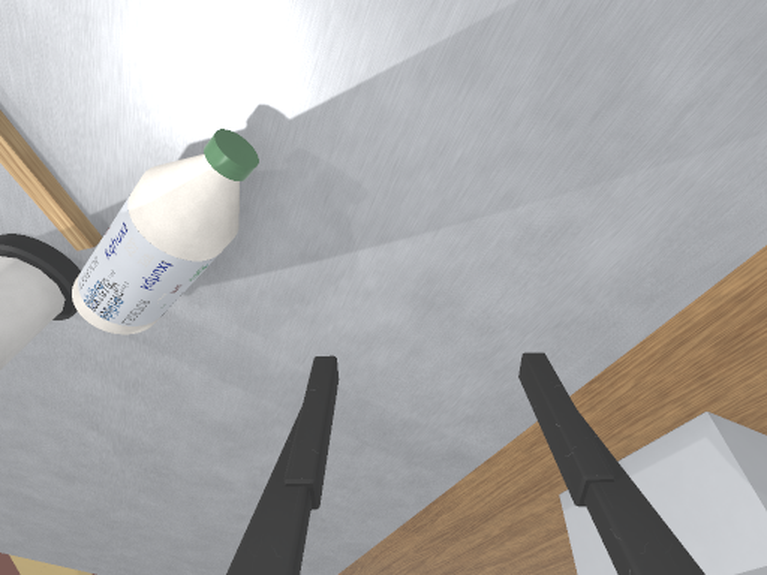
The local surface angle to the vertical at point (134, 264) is 83 deg.
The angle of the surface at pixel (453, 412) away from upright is 90 deg.
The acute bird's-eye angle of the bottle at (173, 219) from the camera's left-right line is 45 deg.
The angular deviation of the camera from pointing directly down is 40 deg.
